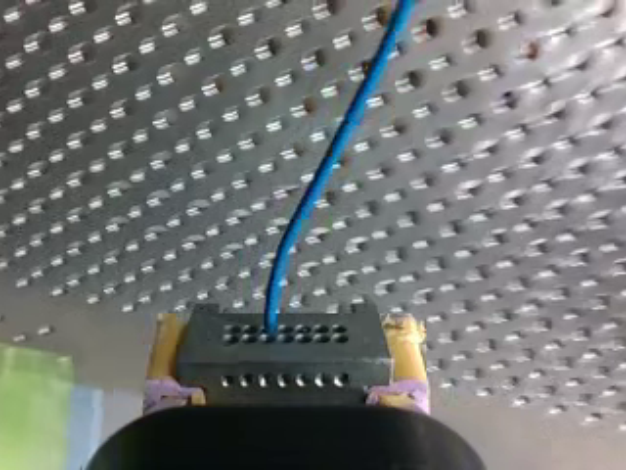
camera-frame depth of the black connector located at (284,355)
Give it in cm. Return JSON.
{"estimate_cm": 11.1}

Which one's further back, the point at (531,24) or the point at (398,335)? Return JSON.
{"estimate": "point at (531,24)"}

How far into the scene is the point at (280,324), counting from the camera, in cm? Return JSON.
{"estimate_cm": 12.2}

